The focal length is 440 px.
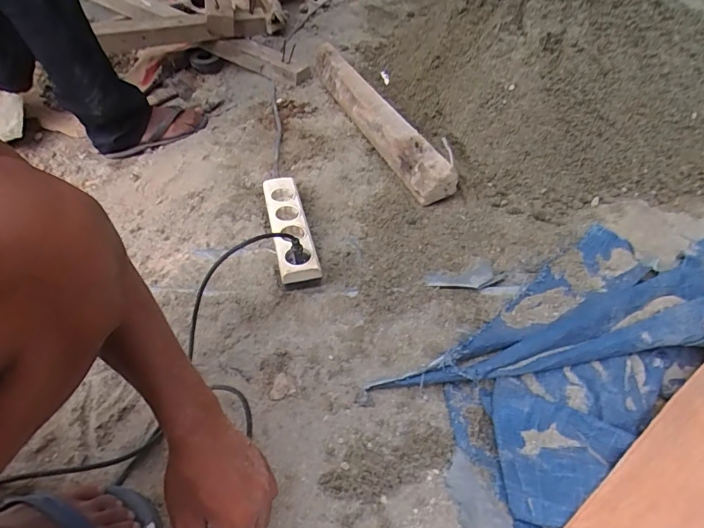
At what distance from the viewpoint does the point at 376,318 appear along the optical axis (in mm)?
615

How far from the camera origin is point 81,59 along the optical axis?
31.03 inches

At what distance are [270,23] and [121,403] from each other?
1.101m

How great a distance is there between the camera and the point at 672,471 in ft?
1.469

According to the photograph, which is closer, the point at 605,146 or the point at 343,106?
the point at 605,146

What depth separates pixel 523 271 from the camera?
0.671 meters

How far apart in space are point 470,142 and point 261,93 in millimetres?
572

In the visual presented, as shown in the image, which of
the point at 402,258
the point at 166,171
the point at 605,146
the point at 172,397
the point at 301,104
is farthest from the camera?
the point at 301,104

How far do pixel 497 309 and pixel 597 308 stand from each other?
13.1 centimetres

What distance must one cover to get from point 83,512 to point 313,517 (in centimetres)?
23.1

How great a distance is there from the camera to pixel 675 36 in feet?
2.609

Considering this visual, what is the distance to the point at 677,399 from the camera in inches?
19.47

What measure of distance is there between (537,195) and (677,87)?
0.317m

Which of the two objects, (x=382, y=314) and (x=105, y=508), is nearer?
(x=105, y=508)

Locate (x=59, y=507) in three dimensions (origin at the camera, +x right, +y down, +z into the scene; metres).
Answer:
(-0.294, 0.244, 0.440)

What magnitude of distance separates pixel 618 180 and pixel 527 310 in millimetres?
323

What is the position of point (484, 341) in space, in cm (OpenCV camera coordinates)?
(17.0, 10.0, 56.6)

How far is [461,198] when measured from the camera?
758 millimetres

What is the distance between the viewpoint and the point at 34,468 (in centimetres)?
48.6

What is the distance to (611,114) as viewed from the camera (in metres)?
0.758

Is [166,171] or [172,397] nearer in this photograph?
[172,397]

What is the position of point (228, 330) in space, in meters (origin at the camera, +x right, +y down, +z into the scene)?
(-0.174, 0.093, 0.616)

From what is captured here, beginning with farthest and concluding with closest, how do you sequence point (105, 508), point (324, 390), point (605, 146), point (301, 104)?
point (301, 104)
point (605, 146)
point (324, 390)
point (105, 508)
